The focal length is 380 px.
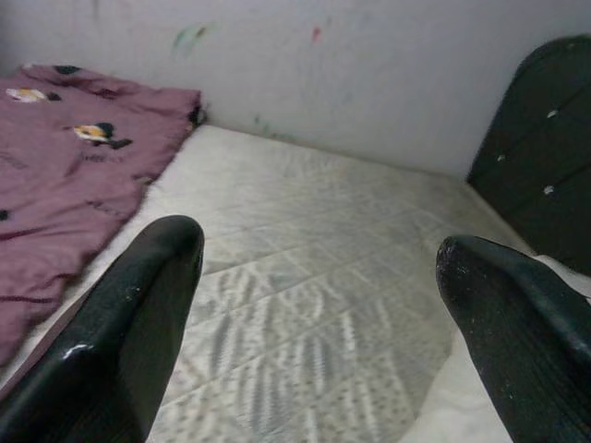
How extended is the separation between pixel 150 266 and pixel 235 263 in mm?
657

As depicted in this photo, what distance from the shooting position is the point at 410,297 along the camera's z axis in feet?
2.457

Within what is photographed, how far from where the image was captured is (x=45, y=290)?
53.5 cm

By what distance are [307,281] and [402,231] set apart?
1.276 feet

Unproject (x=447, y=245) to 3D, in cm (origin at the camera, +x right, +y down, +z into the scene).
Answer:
(3.8, 0.6, 9.4)

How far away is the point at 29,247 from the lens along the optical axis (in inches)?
23.47

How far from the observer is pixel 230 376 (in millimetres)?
505

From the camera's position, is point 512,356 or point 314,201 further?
point 314,201

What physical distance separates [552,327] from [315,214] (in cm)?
90.6

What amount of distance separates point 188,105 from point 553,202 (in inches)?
45.55

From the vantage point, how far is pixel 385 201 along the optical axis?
1140 millimetres

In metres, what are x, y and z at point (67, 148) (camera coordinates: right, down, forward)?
(-0.577, -0.187, 0.921)

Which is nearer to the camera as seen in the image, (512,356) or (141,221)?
(512,356)

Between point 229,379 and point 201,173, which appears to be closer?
point 229,379

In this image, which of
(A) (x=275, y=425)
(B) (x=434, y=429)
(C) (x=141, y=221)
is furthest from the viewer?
(C) (x=141, y=221)

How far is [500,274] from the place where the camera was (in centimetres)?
7.3

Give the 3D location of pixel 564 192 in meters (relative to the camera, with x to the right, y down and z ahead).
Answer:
(0.705, -0.081, 0.978)

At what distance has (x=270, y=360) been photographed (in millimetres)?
542

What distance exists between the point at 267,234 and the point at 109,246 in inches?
12.46

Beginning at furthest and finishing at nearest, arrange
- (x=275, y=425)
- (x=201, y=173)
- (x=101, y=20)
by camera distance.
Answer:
(x=101, y=20) → (x=201, y=173) → (x=275, y=425)

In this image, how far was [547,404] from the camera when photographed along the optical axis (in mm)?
61

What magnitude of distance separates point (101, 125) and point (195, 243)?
3.867 feet

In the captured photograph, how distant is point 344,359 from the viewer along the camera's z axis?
57.4 centimetres
